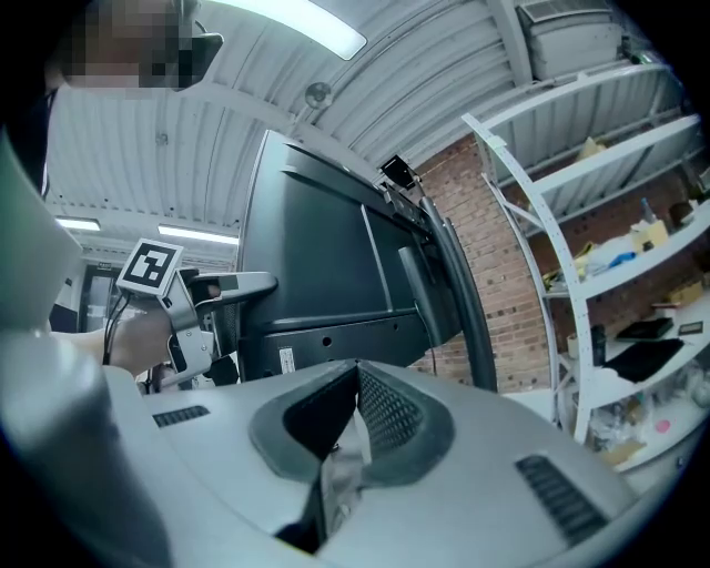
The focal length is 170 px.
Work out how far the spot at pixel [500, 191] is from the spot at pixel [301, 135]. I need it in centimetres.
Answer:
168
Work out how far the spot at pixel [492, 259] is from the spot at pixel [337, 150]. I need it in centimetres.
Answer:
168
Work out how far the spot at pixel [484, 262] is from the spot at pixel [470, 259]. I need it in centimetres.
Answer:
10
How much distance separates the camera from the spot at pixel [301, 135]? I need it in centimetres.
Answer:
116
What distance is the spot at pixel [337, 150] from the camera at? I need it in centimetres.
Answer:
142
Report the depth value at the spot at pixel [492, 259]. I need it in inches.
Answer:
40
